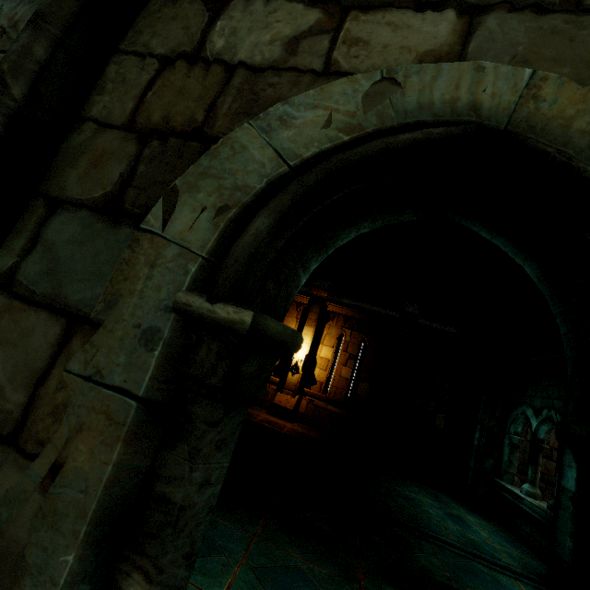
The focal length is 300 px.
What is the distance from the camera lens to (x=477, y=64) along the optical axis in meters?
0.78

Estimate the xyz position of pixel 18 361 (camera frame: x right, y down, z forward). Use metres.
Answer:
(-0.70, 0.17, 0.75)

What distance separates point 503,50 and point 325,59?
0.48m

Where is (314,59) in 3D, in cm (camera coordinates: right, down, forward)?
(6, -71, 89)

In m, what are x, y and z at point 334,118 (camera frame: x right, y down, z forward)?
(0.11, -0.48, 0.80)

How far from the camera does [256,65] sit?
924mm

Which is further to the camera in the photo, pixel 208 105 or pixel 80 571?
pixel 208 105

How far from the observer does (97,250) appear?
807 millimetres

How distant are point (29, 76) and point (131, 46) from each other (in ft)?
1.21

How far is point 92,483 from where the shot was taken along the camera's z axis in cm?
64

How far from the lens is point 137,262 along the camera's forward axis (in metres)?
0.77

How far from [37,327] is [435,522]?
7.85 m

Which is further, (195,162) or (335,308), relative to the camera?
(335,308)

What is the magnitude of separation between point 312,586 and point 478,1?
177 inches

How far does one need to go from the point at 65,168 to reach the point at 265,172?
64cm

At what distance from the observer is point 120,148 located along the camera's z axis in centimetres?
89

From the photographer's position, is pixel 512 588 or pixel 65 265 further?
pixel 512 588

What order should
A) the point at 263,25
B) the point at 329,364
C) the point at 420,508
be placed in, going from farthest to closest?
the point at 329,364 → the point at 420,508 → the point at 263,25

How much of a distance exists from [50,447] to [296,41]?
1.29 meters

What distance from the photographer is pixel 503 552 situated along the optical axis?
5.68m

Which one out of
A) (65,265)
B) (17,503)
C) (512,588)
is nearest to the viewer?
(17,503)

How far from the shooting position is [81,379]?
706 mm

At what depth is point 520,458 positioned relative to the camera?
34.1 feet
